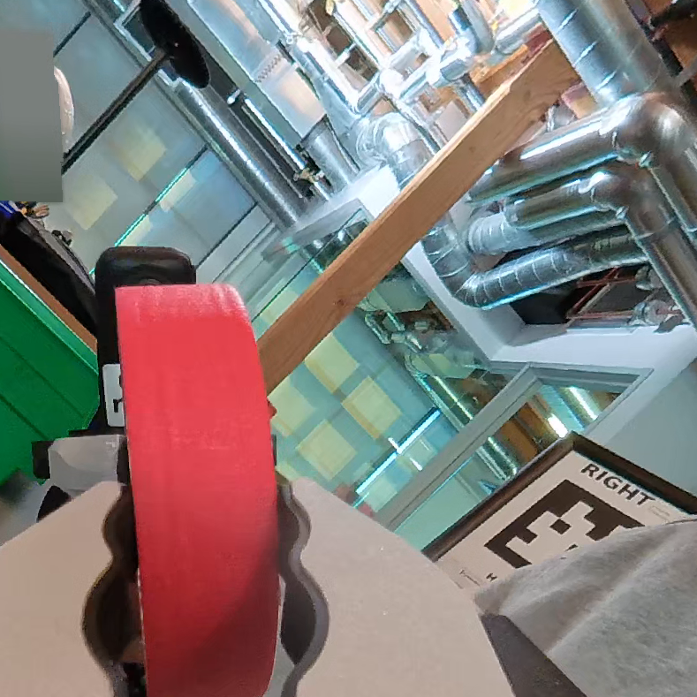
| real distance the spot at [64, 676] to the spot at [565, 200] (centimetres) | 332.2 |
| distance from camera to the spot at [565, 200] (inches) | 127.6 |
